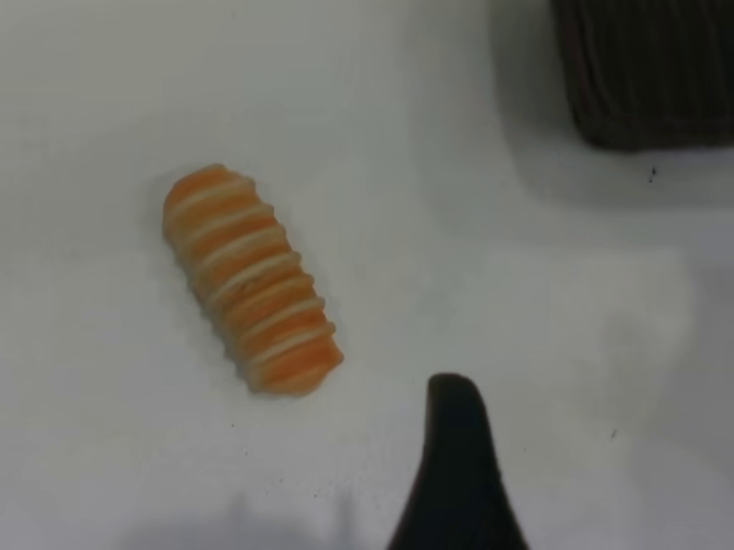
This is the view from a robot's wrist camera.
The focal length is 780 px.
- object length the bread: 147 millimeters
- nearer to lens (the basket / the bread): the bread
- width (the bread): 65 millimeters
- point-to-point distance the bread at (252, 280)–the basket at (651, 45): 337 millimeters
